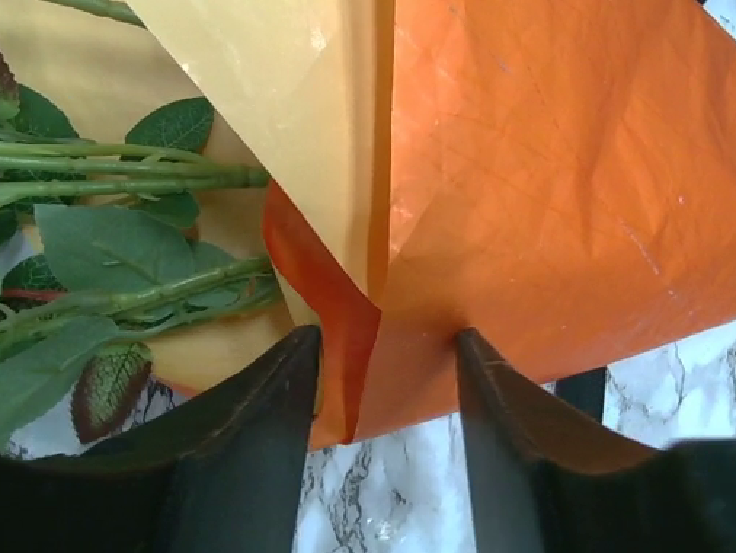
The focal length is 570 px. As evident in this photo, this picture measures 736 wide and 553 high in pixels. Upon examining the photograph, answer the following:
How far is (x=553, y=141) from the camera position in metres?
0.13

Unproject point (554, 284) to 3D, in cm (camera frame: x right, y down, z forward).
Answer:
(4.7, 0.2, 13.9)

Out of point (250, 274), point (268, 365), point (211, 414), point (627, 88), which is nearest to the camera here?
point (211, 414)

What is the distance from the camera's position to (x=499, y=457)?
0.223 feet

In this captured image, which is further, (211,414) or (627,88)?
(627,88)

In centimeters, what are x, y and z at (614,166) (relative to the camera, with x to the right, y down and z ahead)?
(6.4, -2.8, 14.3)

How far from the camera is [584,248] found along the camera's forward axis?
13.8 cm

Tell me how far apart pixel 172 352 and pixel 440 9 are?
0.12 m

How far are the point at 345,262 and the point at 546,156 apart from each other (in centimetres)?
5.3

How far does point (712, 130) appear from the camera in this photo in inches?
6.57

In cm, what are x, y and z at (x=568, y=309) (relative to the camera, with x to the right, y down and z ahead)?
(5.3, 0.9, 14.8)

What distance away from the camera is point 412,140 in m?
0.11

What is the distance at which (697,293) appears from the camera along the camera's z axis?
0.590 ft

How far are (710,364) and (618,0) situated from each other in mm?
194

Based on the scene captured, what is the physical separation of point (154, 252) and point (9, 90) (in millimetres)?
53

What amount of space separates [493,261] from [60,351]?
110 mm

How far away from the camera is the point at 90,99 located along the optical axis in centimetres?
17.5

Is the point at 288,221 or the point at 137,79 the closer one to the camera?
the point at 288,221

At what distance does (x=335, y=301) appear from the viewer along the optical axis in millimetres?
131

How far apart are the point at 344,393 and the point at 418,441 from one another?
87 mm

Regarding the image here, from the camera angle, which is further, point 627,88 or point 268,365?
point 627,88

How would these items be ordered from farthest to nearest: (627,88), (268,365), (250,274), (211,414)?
(250,274) → (627,88) → (268,365) → (211,414)

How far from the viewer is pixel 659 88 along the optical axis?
0.501 ft
